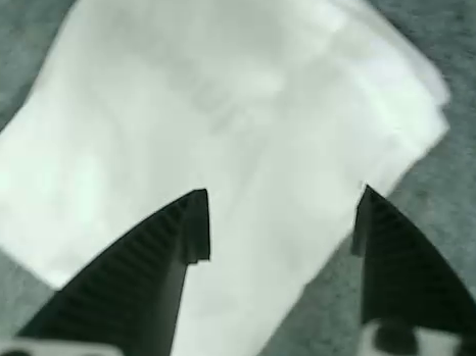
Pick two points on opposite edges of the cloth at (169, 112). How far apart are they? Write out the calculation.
True size ≈ 16.2 cm
Edges: (63, 22), (332, 251)
Apparent size = √((332 − 63)² + (251 − 22)²) = 353 px
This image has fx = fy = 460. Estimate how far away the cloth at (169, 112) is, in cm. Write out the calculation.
Depth = focal length × true size / apparent size = 460 × 16.2 / 353 = 21.1 cm
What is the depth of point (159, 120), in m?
0.213
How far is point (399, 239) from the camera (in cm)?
10.3
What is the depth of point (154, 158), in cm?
21.7
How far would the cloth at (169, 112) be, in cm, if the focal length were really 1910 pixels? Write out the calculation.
Depth = focal length × true size / apparent size = 1910 × 16.2 / 353 = 87.7 cm
